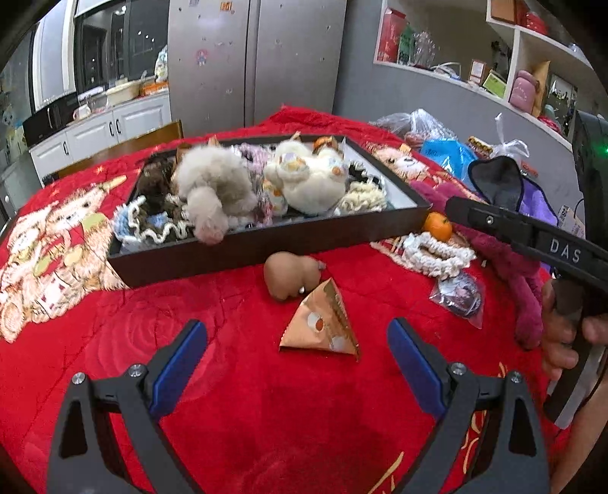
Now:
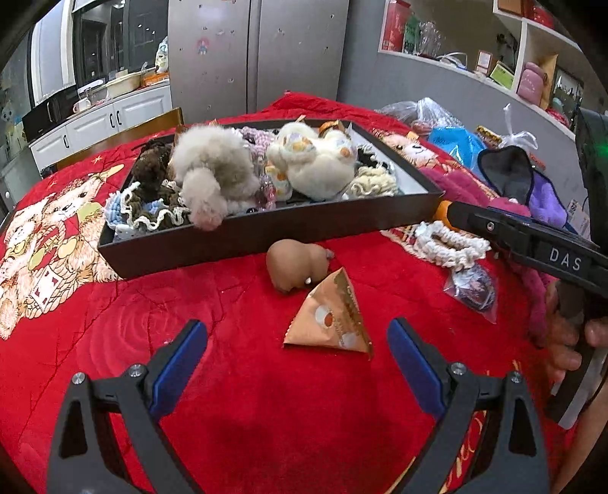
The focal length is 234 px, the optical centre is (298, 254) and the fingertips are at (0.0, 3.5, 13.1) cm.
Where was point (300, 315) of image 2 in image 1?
[294, 321]
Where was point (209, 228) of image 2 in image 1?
[212, 242]
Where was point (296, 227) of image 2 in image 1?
[291, 240]
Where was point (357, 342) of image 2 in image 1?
[345, 345]
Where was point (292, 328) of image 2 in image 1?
[287, 333]
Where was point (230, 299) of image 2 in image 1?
[230, 306]
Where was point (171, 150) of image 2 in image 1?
[173, 166]
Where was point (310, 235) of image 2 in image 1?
[304, 248]
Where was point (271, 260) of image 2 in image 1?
[268, 271]
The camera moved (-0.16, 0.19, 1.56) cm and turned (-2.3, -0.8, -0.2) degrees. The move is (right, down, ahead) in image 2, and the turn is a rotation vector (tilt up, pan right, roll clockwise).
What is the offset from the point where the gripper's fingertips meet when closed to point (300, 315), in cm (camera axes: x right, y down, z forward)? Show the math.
Match in image 1: (294, 321)
Lens distortion: small
Corrected for the turn = (294, 321) rotated by (2.3, 0.8, 0.2) degrees = (297, 311)
Parallax in y = 311 - 315 = -4 px, too small to triangulate
Depth ≈ 12.5 cm
Right of the camera = (x - centre x) * depth / focal length = (300 - 298) * 12.5 / 234 = 0.1 cm
Down from the camera = (y - centre y) * depth / focal length = (315 - 254) * 12.5 / 234 = 3.3 cm
Offset = (right, down, depth) - fingertips = (0.1, 3.3, 12.5) - (0.0, 3.5, 13.1) = (0.1, -0.2, -0.6) cm
Would closing now pinch that exact spot? yes
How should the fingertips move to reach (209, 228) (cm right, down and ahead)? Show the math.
Match in image 1: (212, 242)
Lens distortion: small
Corrected for the turn = (212, 242) rotated by (2.3, 0.8, 0.2) degrees = (216, 232)
Parallax in x = 216 - 209 = 7 px, too small to triangulate
Depth ≈ 13.3 cm
Right of the camera ≈ -5.3 cm
Down from the camera ≈ -1.6 cm
Offset = (right, down, depth) - fingertips = (-5.3, -1.6, 13.3) - (0.0, 3.5, 13.1) = (-5.3, -5.1, 0.2) cm
Would closing now pinch that exact spot? no
